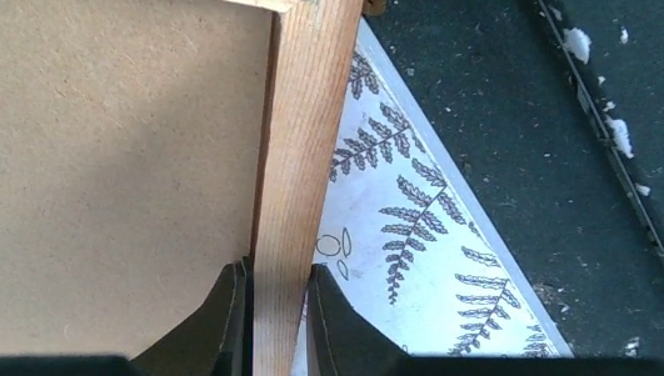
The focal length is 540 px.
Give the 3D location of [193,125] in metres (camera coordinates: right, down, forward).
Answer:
(-0.034, -0.015, 0.129)

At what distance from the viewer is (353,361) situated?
0.079 meters

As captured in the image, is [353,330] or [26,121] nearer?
[353,330]

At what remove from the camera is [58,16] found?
11.8 cm

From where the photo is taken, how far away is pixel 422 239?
0.147 metres

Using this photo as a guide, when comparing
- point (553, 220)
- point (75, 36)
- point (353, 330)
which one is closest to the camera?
point (353, 330)

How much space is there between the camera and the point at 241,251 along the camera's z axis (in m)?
0.149

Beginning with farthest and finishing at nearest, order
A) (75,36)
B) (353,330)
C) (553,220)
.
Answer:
(553,220), (75,36), (353,330)

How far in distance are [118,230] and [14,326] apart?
0.201 feet

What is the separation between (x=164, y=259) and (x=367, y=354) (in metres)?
0.087

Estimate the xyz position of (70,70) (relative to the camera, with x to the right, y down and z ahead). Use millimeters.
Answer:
(-62, -28, 124)

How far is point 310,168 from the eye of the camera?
11.9 cm

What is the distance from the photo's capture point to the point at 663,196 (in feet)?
0.430

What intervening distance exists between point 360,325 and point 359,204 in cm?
5.0

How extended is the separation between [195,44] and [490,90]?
70 mm

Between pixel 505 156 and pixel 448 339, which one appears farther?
pixel 448 339

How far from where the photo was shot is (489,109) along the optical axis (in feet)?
0.437

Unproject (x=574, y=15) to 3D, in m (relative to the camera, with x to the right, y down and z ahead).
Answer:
(0.048, -0.034, 0.111)

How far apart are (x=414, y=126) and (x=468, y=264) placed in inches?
1.75

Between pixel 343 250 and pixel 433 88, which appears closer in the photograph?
pixel 433 88

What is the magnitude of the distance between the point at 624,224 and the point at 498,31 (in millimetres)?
67

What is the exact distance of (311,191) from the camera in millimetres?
123

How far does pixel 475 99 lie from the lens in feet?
0.434
